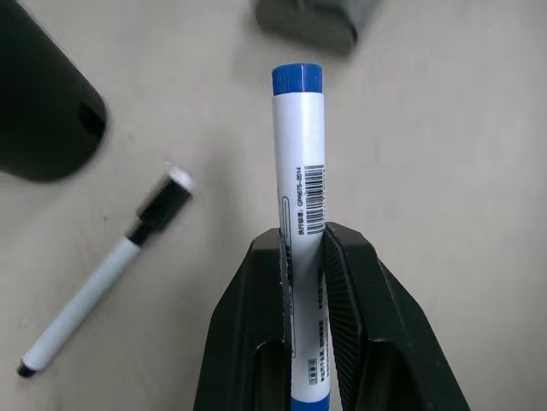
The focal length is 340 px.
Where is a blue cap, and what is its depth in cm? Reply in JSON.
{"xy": [299, 77], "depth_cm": 8.5}
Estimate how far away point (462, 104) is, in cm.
16.5
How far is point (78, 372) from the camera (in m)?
0.149
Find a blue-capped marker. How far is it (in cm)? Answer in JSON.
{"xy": [299, 110], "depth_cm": 8.6}
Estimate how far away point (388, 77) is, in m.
0.174
